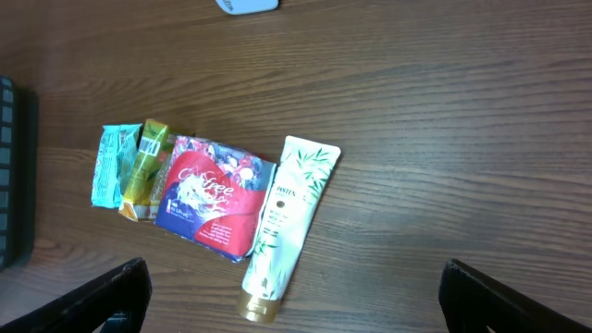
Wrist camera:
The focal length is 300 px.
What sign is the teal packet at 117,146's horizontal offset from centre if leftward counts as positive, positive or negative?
positive
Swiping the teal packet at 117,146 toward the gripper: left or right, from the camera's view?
right
